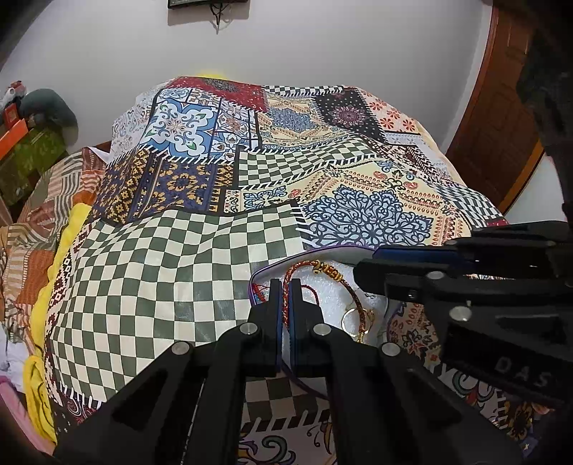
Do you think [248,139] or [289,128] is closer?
[248,139]

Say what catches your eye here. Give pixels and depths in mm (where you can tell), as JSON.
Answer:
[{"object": "white round tray", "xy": [335, 292], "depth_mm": 136}, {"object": "gold ring", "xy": [349, 318]}, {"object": "yellow cloth", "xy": [41, 313]}, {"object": "red braided cord bracelet", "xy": [304, 267]}, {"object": "wooden door", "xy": [501, 107]}]

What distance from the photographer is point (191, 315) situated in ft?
0.445

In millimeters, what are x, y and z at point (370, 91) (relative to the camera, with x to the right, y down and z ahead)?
(567, -943, 1199)

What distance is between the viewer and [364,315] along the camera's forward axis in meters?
0.126

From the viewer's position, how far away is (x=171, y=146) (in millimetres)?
285

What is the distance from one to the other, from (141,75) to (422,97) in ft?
6.336

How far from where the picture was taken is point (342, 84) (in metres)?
1.134

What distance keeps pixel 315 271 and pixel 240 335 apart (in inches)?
3.01

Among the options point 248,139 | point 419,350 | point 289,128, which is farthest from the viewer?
point 289,128

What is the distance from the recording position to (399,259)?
0.111 meters

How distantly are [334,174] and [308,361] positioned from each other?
220mm

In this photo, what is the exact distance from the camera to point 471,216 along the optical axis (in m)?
0.198

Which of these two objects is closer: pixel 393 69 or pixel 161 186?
pixel 161 186

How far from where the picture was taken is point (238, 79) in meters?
0.987

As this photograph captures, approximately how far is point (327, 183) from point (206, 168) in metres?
0.175

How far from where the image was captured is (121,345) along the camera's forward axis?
0.344 ft

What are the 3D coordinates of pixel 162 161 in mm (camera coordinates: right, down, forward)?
(-179, -99, 268)
